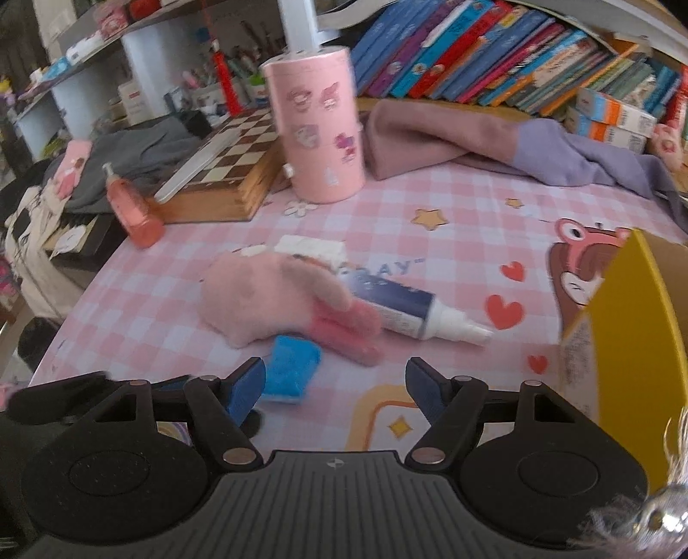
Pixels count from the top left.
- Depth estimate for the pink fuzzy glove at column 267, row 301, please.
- about 21.6 cm
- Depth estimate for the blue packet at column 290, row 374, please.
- about 19.2 cm
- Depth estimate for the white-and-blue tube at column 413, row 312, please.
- about 20.0 cm
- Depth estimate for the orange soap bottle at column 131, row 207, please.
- about 32.1 cm
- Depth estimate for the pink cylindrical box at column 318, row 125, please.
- about 27.2 cm
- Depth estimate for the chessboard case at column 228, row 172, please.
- about 33.1 cm
